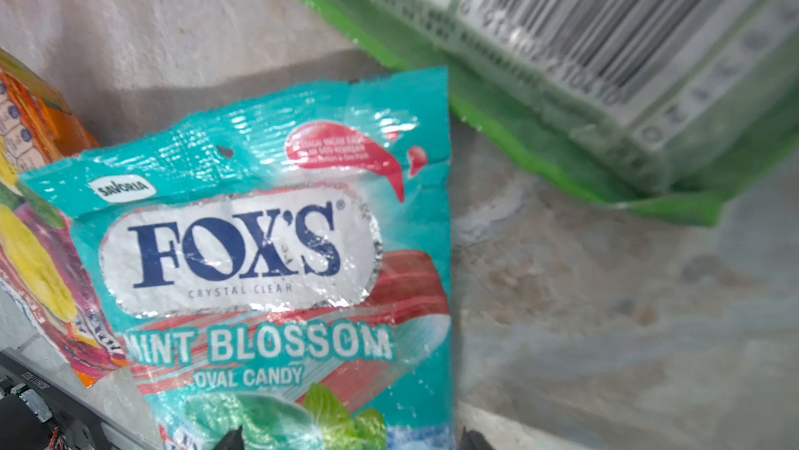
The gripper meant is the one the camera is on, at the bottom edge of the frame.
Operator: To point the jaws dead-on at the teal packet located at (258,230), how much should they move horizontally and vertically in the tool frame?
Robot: Left: 0.027 m, up: 0.050 m.
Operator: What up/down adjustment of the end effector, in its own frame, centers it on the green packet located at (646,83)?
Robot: Up: 0.088 m.
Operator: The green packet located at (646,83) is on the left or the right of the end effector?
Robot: Right.
